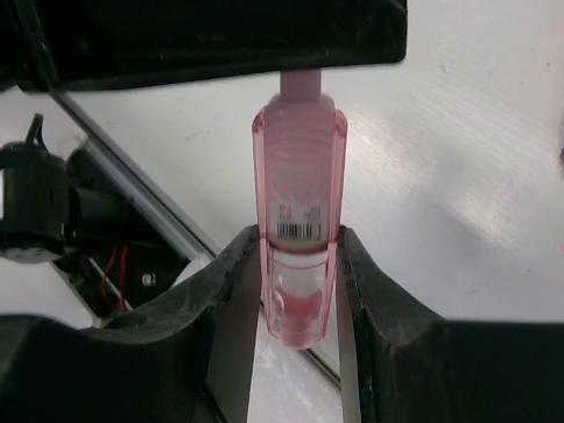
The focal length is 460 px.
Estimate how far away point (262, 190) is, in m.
0.133
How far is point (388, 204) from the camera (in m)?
0.364
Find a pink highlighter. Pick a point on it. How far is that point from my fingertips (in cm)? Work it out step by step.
Where the fingertips would meet: pixel (298, 239), depth ≈ 14.9 cm
Pink highlighter: pixel (300, 184), depth ≈ 13.0 cm
Forward = object depth − fingertip depth = 13.0 − 14.9 = -1.9 cm
Right of the fingertips ≈ 0.1 cm
Down from the fingertips ≈ -1.8 cm
Distance = √(forward² + right² + down²) = √((-1.9)² + 0.1² + (-1.8)²) = 2.6 cm
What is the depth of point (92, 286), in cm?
44.6
